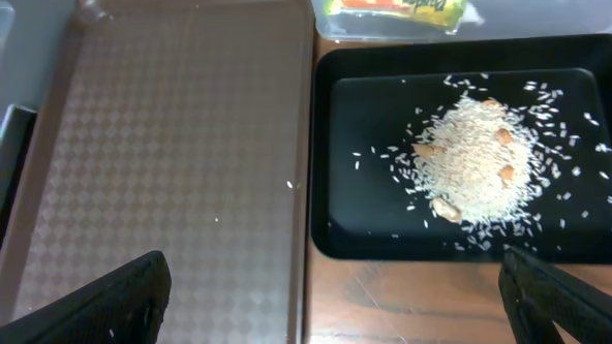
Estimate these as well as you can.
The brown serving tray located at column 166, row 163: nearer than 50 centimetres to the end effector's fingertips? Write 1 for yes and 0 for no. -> 1
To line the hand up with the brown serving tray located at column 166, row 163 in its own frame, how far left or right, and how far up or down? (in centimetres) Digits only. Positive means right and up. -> (-16.8, -8.0)
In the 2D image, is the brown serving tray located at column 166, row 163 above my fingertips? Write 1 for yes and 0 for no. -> 1
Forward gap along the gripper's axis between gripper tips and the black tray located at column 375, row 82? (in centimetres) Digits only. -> 26.6
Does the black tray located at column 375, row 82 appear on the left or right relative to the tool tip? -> right
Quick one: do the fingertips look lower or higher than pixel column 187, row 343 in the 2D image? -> higher
